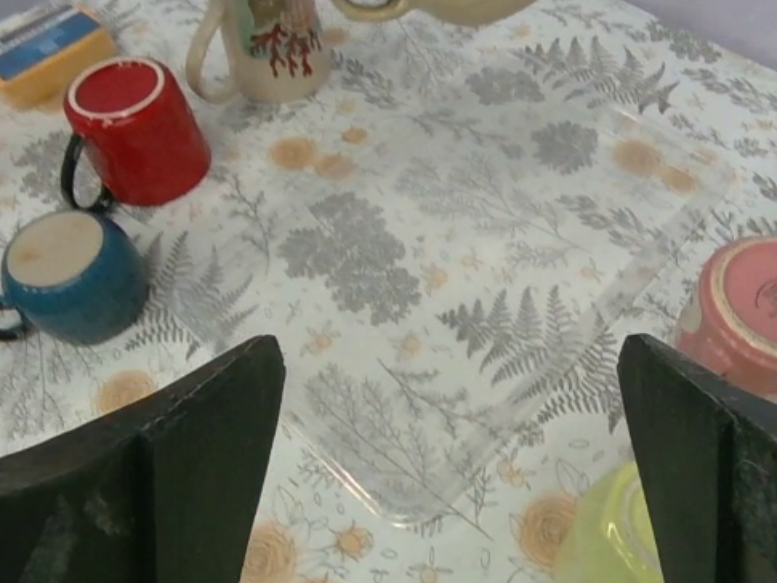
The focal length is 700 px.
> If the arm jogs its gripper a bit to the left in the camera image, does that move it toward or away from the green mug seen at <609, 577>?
Away from
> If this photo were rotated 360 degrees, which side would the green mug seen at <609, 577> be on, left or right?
Right
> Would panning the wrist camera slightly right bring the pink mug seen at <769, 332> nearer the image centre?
Yes
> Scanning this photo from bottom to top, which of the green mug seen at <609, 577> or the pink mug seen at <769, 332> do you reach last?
The pink mug
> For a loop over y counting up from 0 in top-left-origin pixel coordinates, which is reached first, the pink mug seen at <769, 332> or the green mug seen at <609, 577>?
The pink mug
